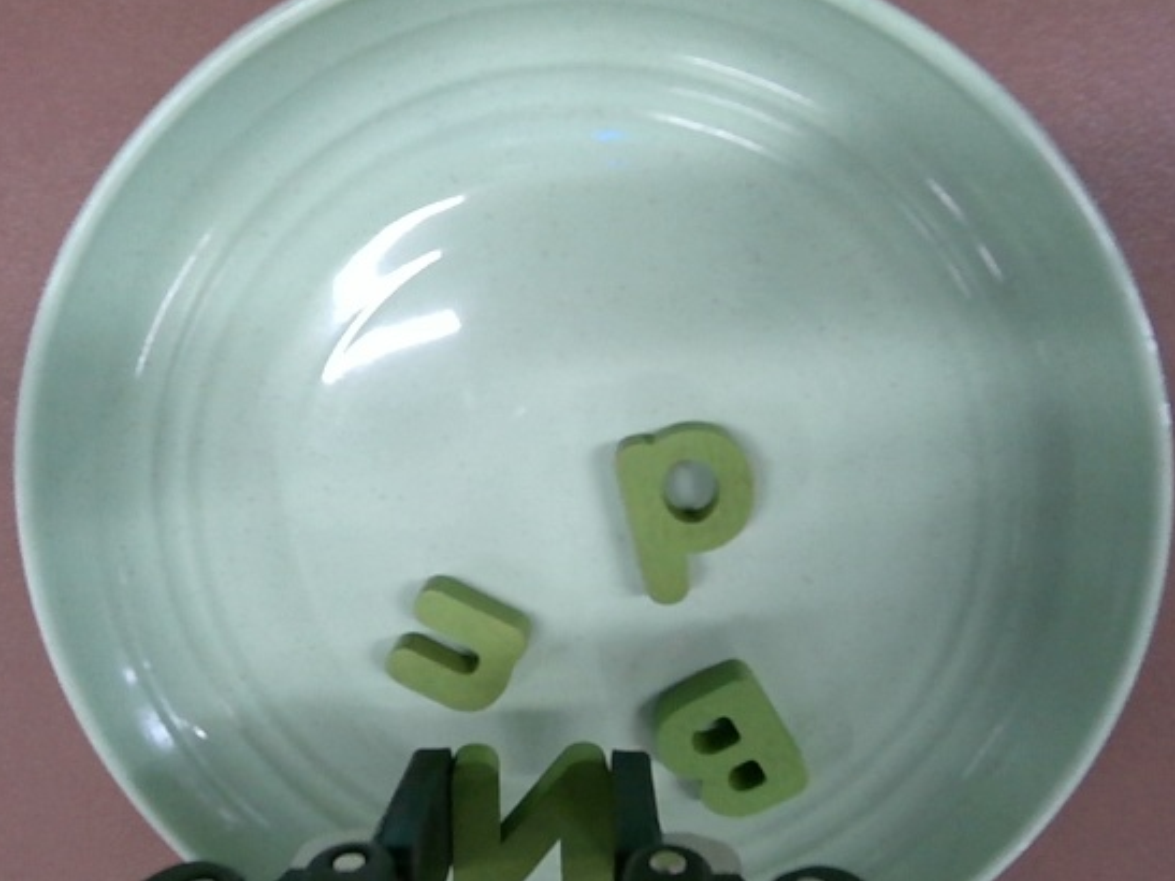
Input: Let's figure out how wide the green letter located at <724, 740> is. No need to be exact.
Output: approximately 1 in
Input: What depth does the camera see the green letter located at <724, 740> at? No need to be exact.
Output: approximately 7 in
